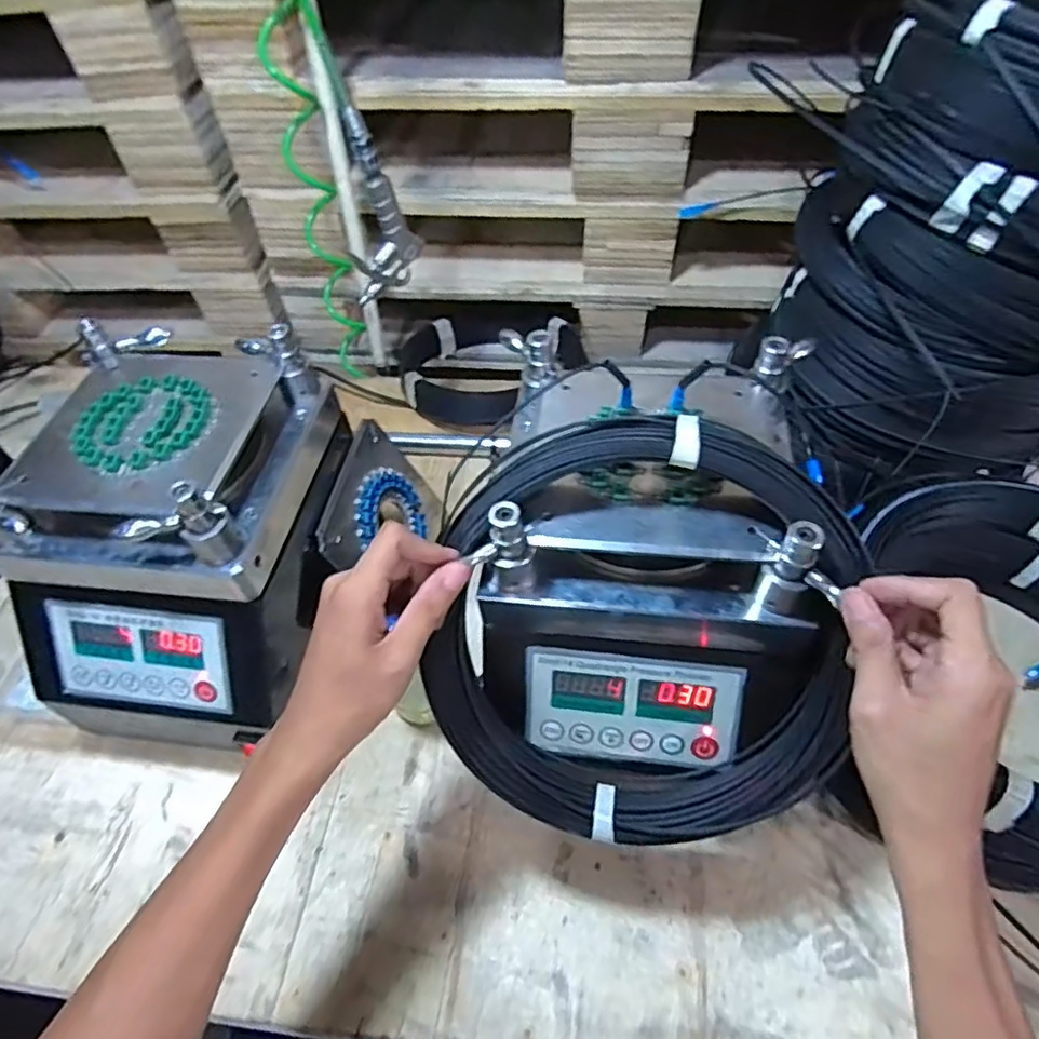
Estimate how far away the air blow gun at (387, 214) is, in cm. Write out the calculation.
Opposite edges: (349, 103), (371, 301)
Physical size: about 20.4 cm
Apparent size = sqrt((371 - 349)^2 + (301 - 103)^2) = 199 px
Focal length: about 650 px
Depth = focal length * physical size / apparent size = 650 * 20.4 / 199 = 66.6 cm
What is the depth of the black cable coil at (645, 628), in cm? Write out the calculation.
Opposite edges: (421, 682), (852, 682)
Physical size: about 28.6 cm
Apparent size = 852 - 421 = 431 px
Depth = focal length * physical size / apparent size = 650 * 28.6 / 431 = 43.1 cm
